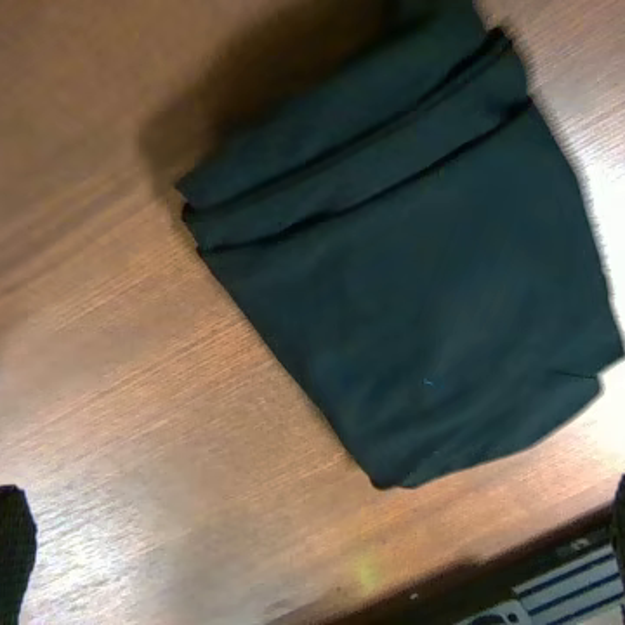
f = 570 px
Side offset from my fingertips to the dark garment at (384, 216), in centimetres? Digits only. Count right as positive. +3.8
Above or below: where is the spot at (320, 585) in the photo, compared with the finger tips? below
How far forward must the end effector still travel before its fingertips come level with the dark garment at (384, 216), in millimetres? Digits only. 185
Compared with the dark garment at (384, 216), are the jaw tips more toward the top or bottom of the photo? bottom
